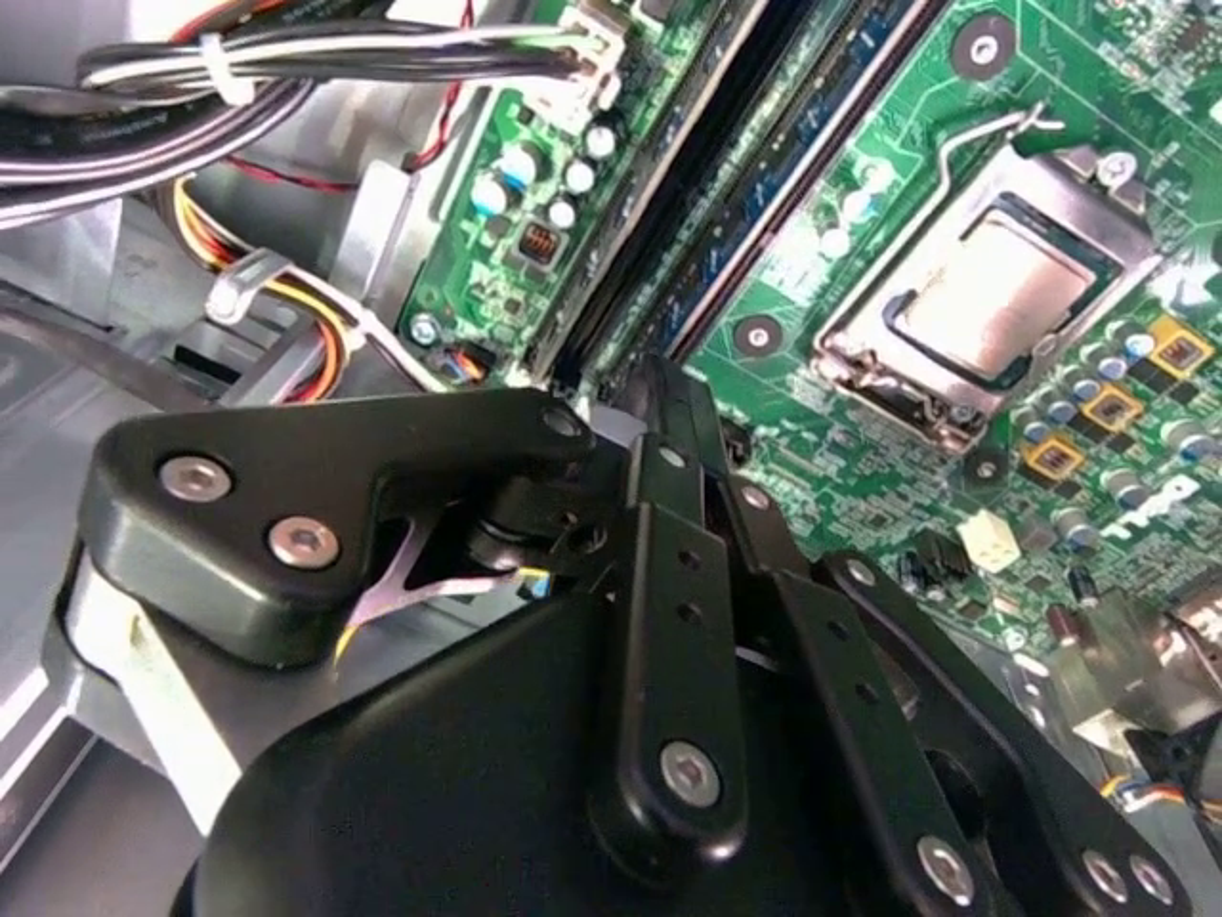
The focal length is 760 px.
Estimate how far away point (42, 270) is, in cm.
15.0
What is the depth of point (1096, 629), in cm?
22.7
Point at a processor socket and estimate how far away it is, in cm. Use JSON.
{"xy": [1012, 262], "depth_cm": 16.5}
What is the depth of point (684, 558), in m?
0.096
